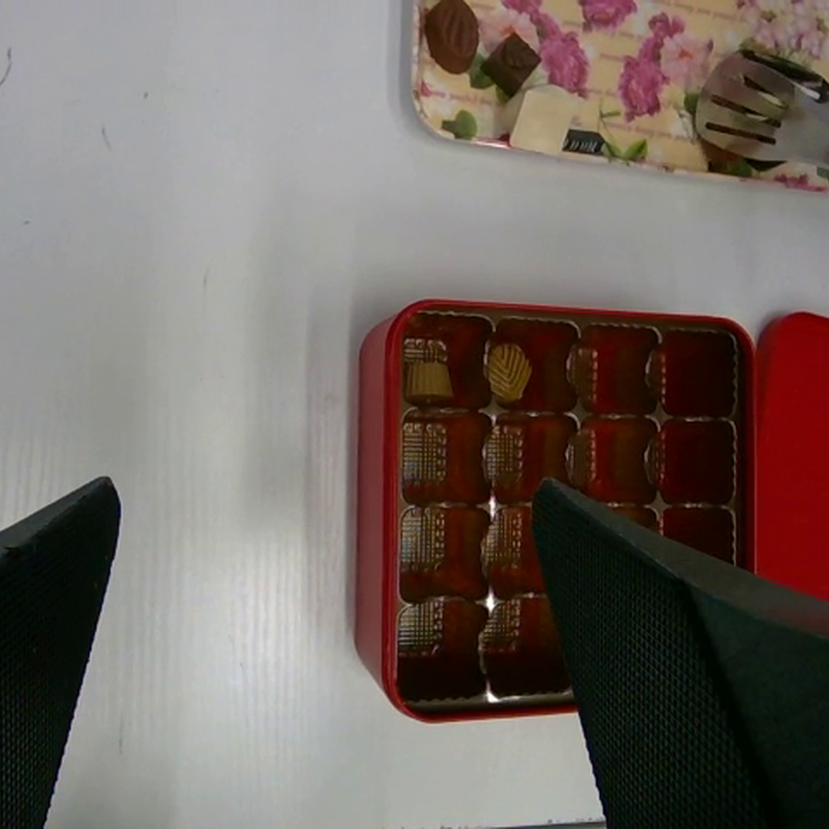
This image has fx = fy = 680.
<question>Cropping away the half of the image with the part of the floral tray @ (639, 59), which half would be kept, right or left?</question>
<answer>left</answer>
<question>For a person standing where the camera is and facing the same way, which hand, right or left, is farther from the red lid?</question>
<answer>left</answer>
